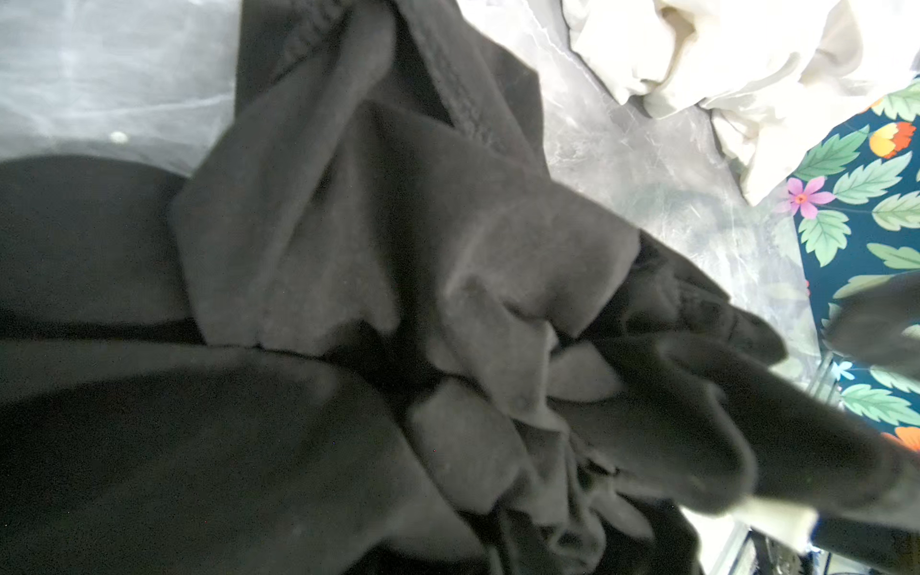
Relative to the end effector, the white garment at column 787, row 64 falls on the right.
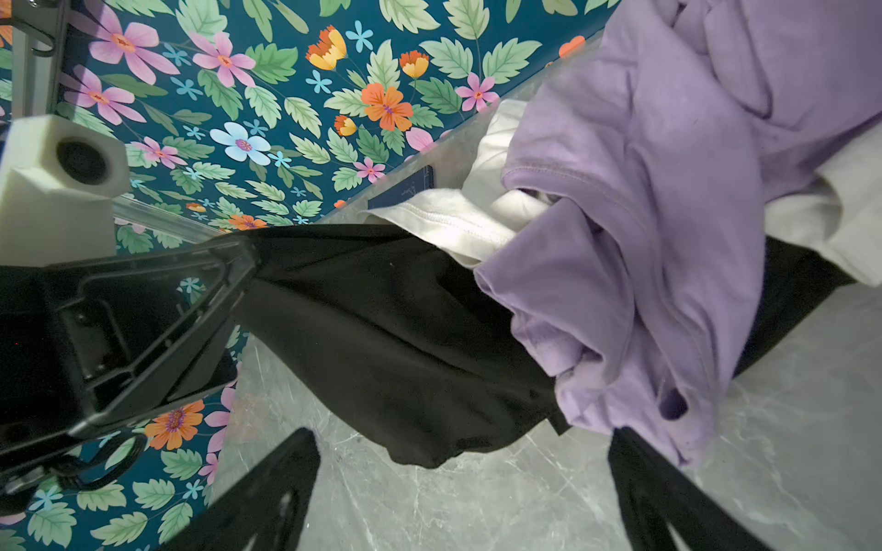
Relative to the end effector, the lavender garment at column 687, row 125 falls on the right.
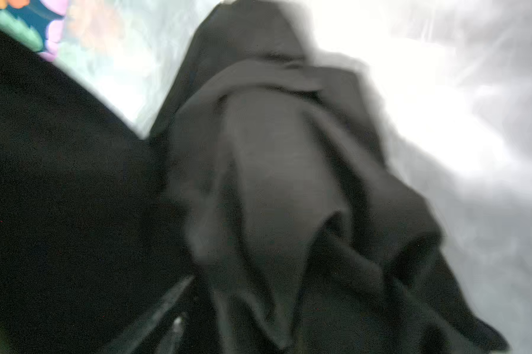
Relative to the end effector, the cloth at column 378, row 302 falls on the right.
